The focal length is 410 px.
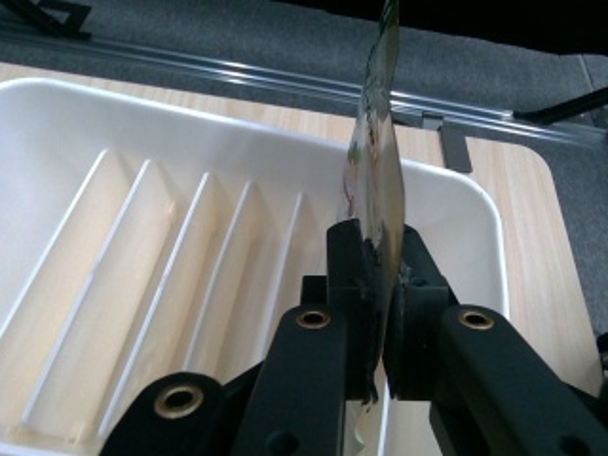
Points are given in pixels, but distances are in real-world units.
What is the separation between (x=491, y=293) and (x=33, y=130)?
223 mm

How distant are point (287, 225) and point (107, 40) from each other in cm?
130.5

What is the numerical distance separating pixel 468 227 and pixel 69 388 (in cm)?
19.0

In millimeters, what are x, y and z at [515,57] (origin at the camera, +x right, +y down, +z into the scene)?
(784, -629, 1465)

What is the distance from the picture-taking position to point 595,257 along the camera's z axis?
1.072 meters

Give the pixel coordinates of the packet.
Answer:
(382, 175)

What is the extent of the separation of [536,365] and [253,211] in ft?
0.615

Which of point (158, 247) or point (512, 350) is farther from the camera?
point (158, 247)

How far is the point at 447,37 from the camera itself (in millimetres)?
1474

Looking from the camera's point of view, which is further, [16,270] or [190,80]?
[190,80]

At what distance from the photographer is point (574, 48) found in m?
1.207

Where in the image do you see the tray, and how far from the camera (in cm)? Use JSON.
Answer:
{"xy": [120, 133], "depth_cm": 20.6}

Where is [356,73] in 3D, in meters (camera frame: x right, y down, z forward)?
(0.172, -0.504, 1.332)

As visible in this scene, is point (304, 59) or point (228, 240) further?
point (304, 59)

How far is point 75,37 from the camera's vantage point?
125.4cm

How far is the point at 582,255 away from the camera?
1072mm

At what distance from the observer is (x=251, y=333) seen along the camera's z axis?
232mm

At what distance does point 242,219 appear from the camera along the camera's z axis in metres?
0.215

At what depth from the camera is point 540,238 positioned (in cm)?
29.4
